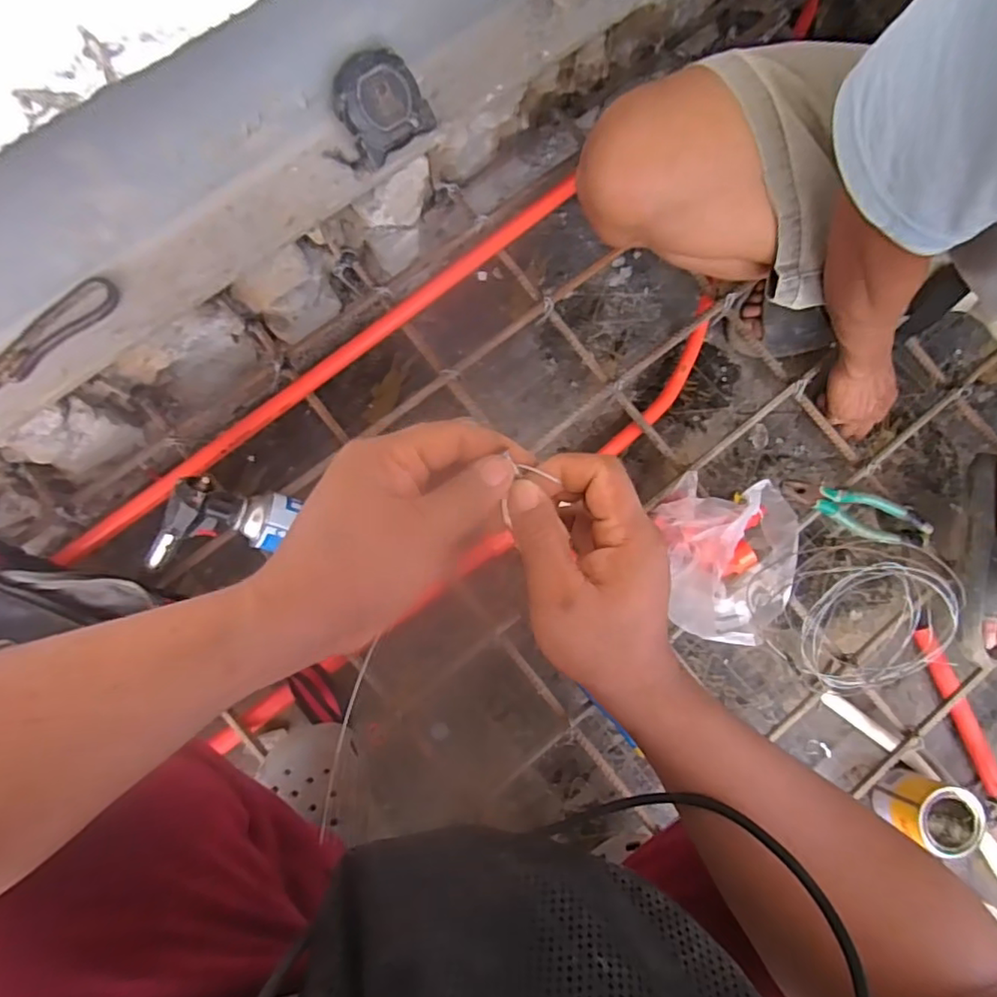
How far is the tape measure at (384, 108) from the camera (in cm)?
60.0
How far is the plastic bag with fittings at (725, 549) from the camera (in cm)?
72.3
